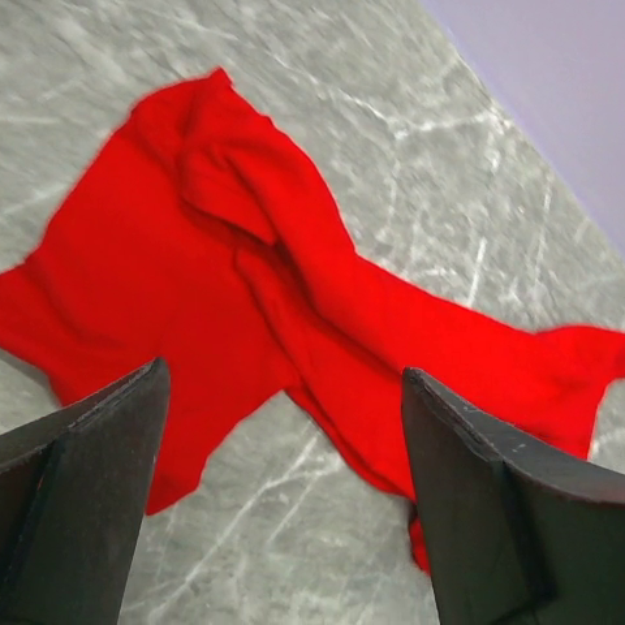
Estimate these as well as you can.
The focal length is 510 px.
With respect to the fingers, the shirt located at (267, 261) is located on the left.
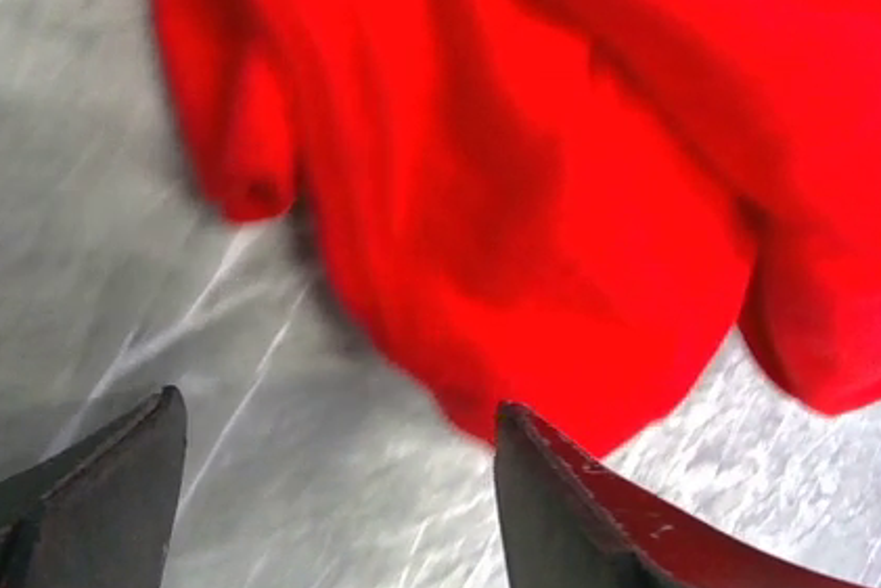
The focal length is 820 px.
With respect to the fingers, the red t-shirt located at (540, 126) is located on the right.
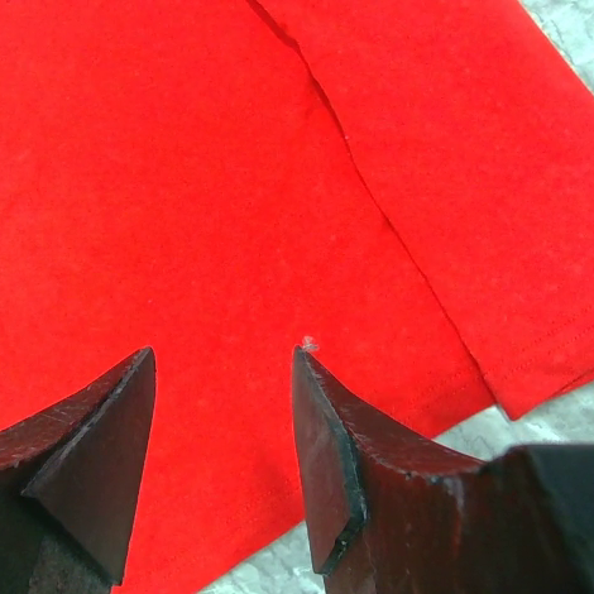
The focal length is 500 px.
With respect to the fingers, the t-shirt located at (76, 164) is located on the left.
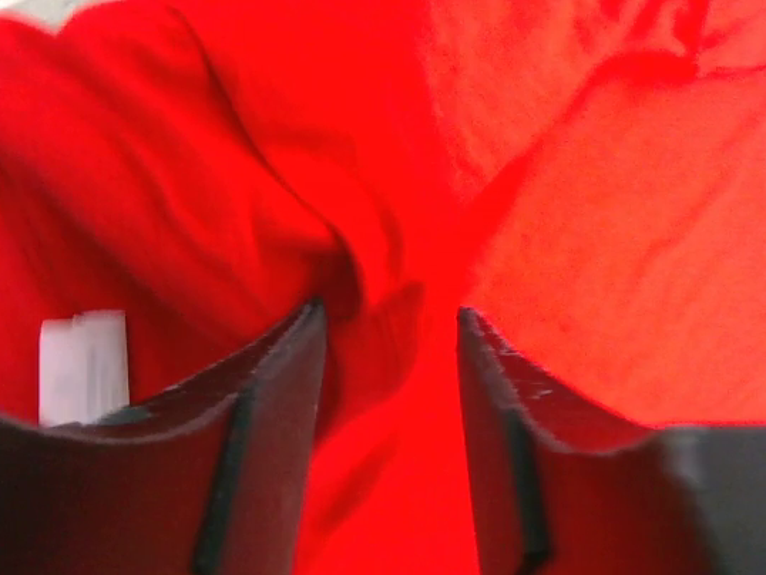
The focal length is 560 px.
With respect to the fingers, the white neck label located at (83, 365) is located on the left.
